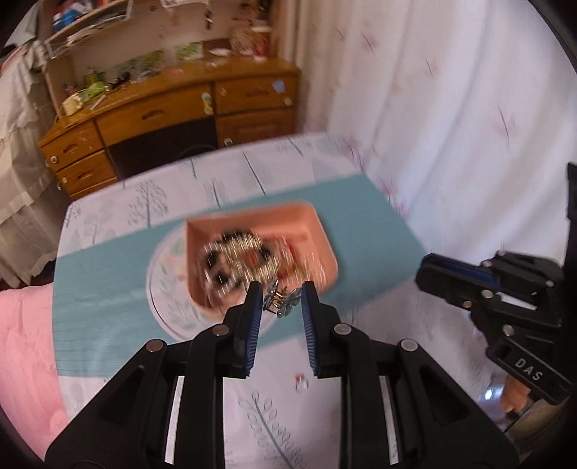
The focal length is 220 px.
Input: Give me the range from the camera to the spot at column 316, row 38. I need it in inches.
Output: 23.3 in
Input: So is the spot at column 311, row 211 further from the camera than 6.5 in, would you say?
Output: Yes
Input: Estimate, in the real 3D scene, the distance from the spot at column 202, row 219 to the spot at column 228, row 410. I need it in inches.
Output: 9.7 in
Input: how far away is the spot at column 311, row 211 from the spot at column 381, row 358
I need it in inches.
Output: 10.1 in
Input: How far is the spot at column 228, row 410 from me, looking through this camera, in inches?
Output: 7.2 in
Input: Checking: how far is the spot at column 202, row 219 from my camera right now, in inches?
Output: 11.3 in
Input: Need depth of the spot at column 381, row 358 from the camera. I need it in inches.
Output: 2.5 in
Input: The spot at column 158, row 265 to the spot at column 412, row 275, how far, in inches?
Output: 15.1 in
